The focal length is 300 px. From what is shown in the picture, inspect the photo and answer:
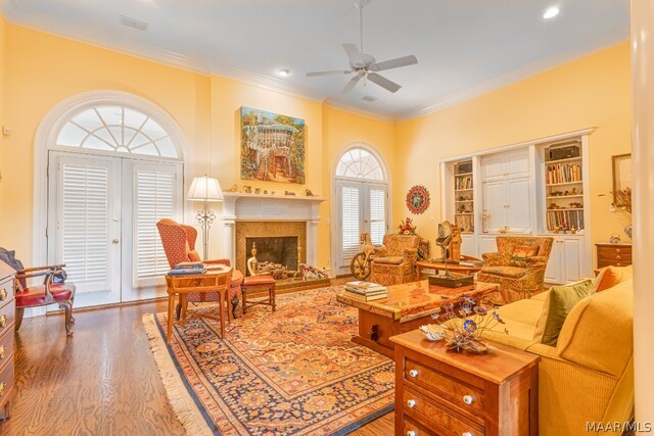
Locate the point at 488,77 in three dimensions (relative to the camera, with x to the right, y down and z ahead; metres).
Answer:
(3.05, -2.66, 5.70)

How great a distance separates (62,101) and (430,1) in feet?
16.2

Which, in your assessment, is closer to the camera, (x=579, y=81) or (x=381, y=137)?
(x=579, y=81)

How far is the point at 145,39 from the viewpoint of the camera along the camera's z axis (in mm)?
4410

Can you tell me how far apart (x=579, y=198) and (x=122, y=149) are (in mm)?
7305

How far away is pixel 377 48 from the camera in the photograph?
4.70 m

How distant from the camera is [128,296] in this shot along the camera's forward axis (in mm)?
4449

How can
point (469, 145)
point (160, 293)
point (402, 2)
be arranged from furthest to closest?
point (469, 145) > point (160, 293) > point (402, 2)

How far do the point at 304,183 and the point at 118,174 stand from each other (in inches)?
120

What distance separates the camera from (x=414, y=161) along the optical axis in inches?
292

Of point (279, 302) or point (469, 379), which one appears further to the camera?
point (279, 302)

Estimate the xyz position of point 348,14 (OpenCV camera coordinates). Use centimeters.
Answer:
(28, -263, 391)

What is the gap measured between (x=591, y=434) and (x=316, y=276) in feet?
15.3

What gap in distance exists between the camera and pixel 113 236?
4352mm

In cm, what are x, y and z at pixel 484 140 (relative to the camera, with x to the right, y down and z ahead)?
(317, -156, 606)

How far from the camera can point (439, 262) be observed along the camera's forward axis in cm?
500

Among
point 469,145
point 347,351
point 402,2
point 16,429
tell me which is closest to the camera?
point 16,429

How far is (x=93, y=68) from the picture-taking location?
4270 millimetres

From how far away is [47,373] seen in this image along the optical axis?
7.63ft

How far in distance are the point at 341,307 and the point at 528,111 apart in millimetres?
4830

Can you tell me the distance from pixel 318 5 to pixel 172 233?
128 inches

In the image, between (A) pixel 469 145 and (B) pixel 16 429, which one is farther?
(A) pixel 469 145

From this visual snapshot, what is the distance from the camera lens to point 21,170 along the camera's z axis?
380 cm
